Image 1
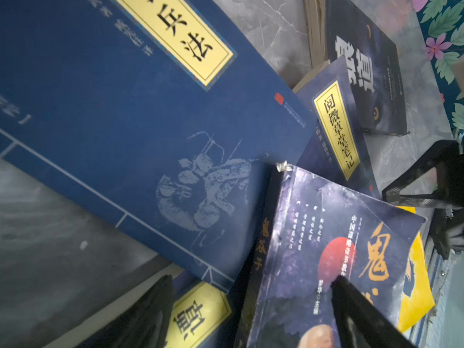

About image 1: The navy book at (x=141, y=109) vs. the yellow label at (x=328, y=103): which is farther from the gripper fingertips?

yellow label

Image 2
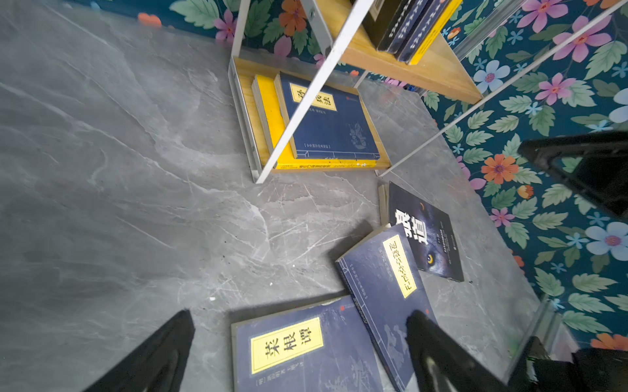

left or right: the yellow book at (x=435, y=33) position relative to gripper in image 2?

right

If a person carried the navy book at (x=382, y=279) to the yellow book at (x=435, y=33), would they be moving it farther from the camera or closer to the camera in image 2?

closer

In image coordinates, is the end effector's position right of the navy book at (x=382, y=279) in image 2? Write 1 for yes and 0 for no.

0

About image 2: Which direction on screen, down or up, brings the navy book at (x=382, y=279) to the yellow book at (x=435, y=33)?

up

